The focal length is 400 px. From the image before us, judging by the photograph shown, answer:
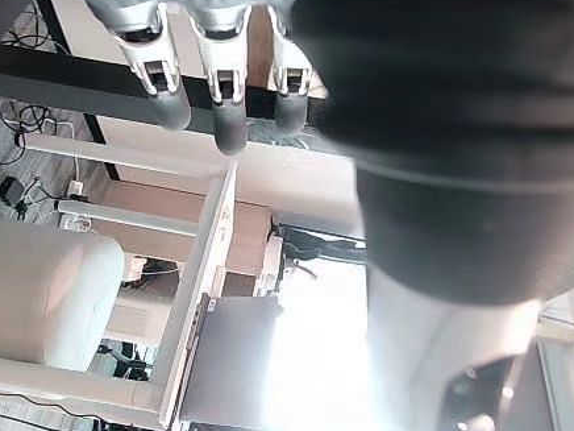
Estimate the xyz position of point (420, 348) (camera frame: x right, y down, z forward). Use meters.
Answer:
(0.024, 0.024, 0.076)

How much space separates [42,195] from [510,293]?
1495 mm

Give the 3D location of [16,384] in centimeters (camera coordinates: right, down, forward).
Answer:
(-55.2, 34.4, 78.1)

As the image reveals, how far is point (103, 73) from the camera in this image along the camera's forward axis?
19.7 centimetres

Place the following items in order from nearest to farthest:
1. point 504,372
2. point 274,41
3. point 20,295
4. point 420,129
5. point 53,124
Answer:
point 420,129
point 504,372
point 274,41
point 20,295
point 53,124

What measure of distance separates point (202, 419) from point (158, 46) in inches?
39.71

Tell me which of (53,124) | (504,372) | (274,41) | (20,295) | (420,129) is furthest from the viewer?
(53,124)

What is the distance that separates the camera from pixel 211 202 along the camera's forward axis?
41.82 inches

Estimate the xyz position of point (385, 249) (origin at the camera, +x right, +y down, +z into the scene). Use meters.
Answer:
(0.017, 0.006, 0.071)

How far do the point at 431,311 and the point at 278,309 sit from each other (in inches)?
40.01

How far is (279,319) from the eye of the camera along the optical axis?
3.454ft

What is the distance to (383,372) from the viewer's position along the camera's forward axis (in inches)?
3.34

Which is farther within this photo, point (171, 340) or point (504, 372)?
point (171, 340)

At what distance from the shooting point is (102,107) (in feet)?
0.681

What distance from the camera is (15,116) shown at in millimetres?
1075

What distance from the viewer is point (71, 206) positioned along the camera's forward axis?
1393 millimetres

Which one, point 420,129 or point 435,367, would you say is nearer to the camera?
point 420,129

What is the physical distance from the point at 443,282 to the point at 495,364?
0.021 meters

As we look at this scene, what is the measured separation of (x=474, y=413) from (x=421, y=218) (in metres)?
0.044

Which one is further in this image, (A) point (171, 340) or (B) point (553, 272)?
(A) point (171, 340)

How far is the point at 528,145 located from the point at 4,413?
5.753 feet

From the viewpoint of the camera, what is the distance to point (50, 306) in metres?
0.806

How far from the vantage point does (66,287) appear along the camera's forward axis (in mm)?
831
